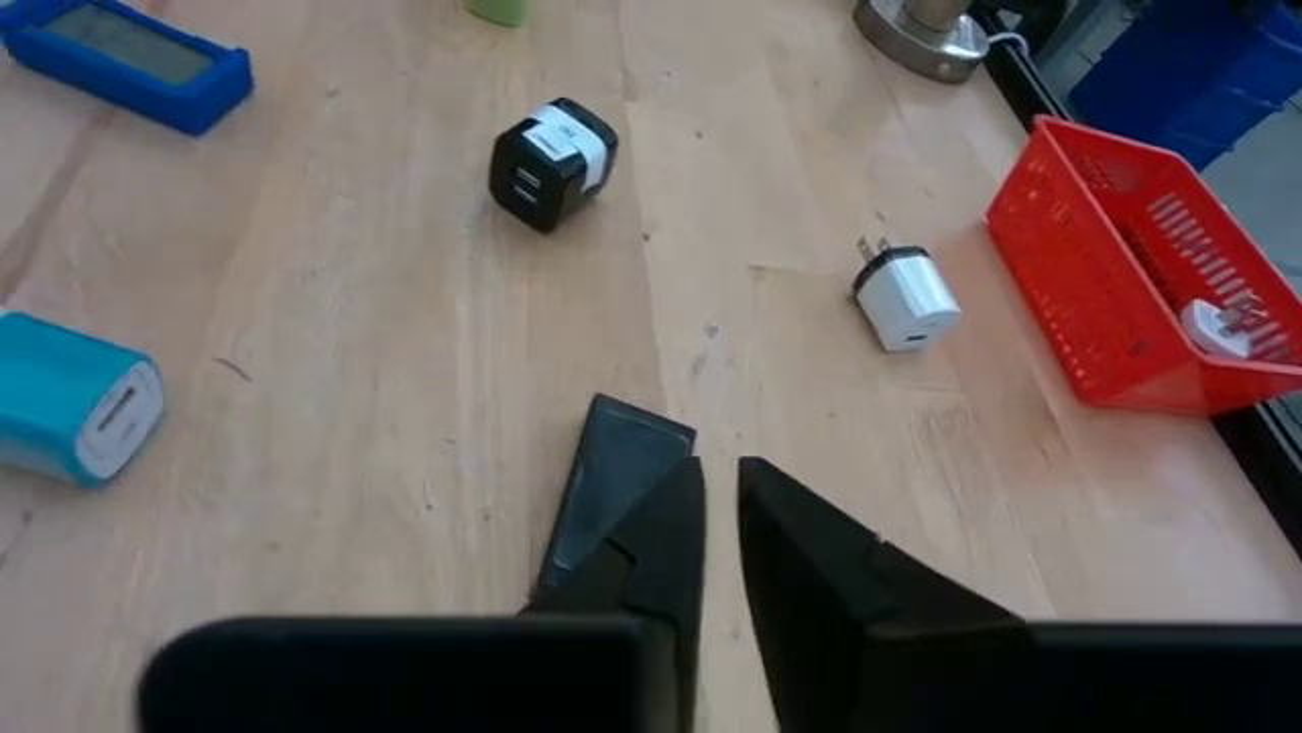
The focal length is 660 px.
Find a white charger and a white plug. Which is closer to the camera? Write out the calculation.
White charger: pixel (906, 302), depth ≈ 26.5 cm
White plug: pixel (1209, 324), depth ≈ 31.1 cm
Comparison: 26.5 < 31.1
Answer: white charger
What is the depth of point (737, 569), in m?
0.203
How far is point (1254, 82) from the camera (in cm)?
228.7
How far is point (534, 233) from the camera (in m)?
0.253
